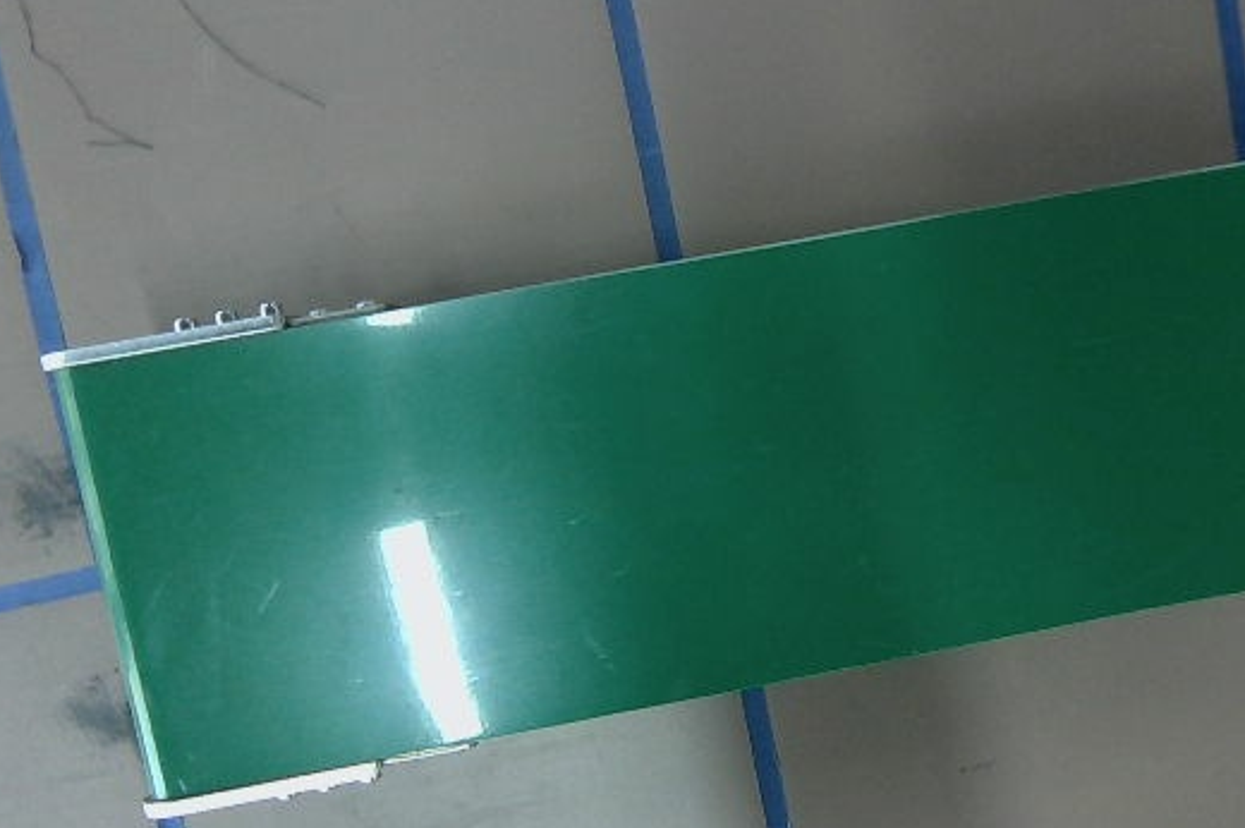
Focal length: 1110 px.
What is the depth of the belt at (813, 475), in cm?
38.6
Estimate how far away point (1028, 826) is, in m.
0.473
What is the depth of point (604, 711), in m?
0.384
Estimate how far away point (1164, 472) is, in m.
0.393
